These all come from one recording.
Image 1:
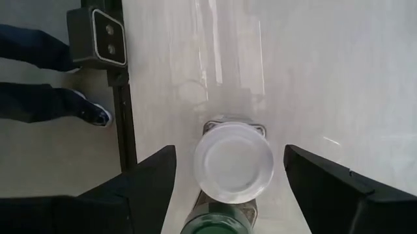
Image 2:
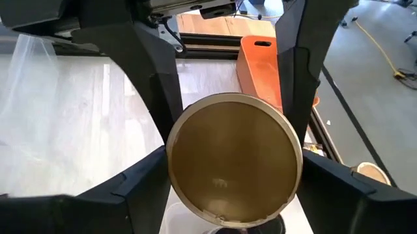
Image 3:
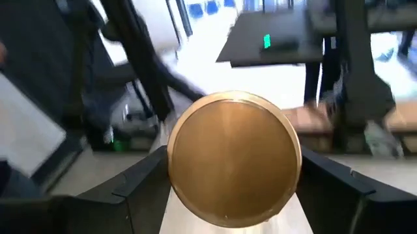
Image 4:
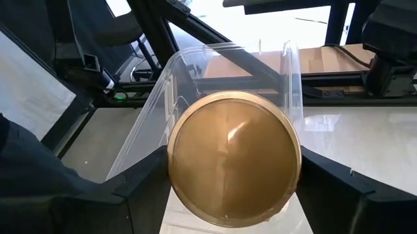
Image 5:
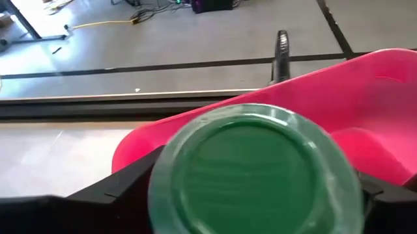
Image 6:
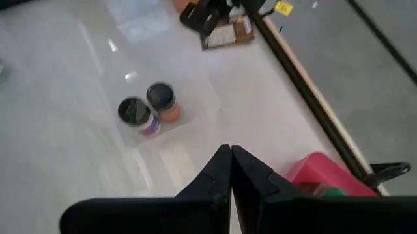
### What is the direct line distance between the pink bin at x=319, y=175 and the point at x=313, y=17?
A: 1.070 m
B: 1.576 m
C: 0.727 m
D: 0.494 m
B

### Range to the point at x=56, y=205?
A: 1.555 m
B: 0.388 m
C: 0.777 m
B

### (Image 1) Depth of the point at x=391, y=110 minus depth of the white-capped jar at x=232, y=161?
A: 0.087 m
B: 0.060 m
A

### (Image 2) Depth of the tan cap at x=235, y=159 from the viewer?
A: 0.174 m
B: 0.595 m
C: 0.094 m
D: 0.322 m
C

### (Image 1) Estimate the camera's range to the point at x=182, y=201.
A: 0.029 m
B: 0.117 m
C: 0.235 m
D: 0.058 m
C

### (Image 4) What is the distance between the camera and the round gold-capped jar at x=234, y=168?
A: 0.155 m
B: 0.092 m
B

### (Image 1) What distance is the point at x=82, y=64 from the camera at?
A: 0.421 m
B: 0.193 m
B

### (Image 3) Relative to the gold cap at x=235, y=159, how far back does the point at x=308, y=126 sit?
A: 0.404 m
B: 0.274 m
A

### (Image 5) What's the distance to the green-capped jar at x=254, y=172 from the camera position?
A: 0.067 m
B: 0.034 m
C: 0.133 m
A

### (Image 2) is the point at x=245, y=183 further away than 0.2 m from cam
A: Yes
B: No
B

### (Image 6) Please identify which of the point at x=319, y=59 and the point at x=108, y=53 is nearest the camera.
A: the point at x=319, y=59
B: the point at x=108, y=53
B

